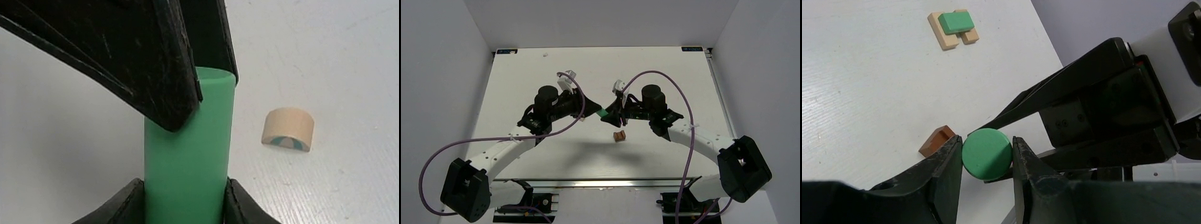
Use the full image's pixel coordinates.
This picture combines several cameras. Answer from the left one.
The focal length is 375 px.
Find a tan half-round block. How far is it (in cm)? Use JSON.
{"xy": [288, 131], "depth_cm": 32.3}
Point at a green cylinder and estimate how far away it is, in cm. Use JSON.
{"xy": [185, 163], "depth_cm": 12.2}
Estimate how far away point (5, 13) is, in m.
0.10
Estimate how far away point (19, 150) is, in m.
0.36
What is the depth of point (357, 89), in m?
0.36
